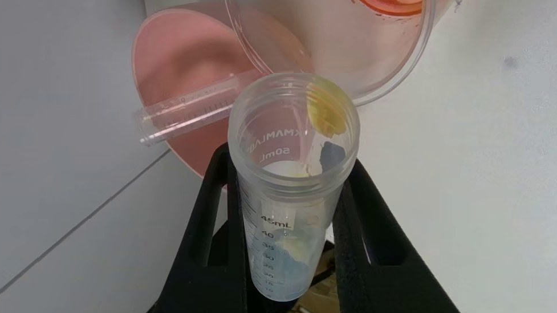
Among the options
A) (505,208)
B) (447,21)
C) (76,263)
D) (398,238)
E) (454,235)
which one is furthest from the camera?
(76,263)

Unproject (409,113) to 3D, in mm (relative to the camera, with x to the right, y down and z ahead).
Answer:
(90, -29, 261)

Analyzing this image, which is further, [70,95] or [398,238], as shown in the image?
[70,95]

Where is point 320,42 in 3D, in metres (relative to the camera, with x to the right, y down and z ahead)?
(0.029, -0.080, 0.264)

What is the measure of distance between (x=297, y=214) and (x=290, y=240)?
16 millimetres

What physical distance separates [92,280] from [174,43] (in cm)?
34.6

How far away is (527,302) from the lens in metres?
0.307

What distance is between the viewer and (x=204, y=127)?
324mm

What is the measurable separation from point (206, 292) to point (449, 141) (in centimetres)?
22.9

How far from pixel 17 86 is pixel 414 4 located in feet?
0.909

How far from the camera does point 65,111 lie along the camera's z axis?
30.9 centimetres

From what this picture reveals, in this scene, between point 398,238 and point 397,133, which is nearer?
point 398,238

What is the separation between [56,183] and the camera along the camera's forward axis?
1.101ft

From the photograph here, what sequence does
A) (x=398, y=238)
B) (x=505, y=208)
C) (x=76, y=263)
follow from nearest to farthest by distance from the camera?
(x=398, y=238)
(x=505, y=208)
(x=76, y=263)

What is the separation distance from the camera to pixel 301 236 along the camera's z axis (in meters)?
0.116

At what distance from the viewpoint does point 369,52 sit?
0.815 ft

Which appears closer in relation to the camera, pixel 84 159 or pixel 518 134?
pixel 518 134

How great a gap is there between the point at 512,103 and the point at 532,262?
0.135 m

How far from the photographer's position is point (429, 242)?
0.325 metres

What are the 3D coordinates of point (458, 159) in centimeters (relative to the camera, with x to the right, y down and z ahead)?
(12.4, 0.2, 26.2)

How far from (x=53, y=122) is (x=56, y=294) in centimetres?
22.5

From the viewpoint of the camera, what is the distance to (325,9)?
24.5 cm

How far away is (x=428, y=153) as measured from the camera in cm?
27.2
